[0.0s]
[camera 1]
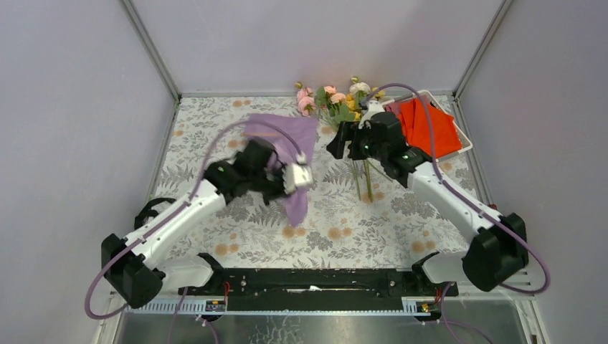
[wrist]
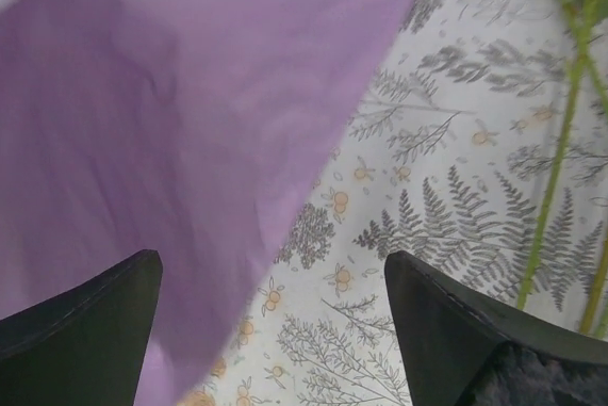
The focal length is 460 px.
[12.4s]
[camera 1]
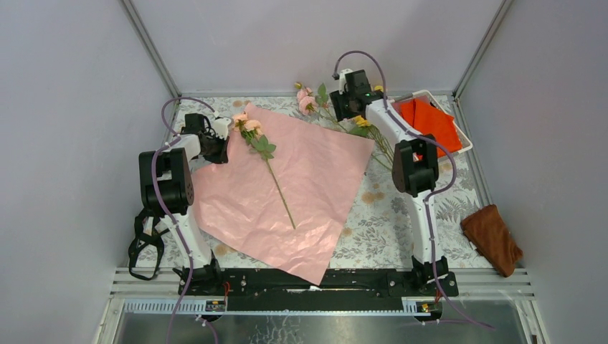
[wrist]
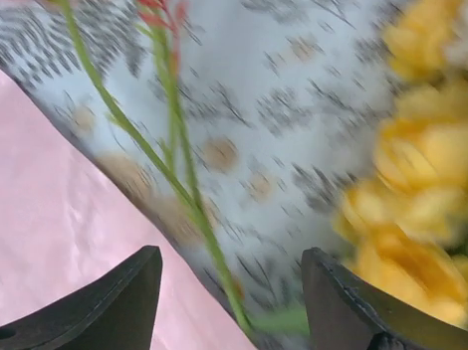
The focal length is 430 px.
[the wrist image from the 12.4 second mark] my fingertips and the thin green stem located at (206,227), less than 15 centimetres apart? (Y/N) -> Y
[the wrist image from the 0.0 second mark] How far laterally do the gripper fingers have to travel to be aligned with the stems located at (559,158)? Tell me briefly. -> Probably 18.7 centimetres to the right.
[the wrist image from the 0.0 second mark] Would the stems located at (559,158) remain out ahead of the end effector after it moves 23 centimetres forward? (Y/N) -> N
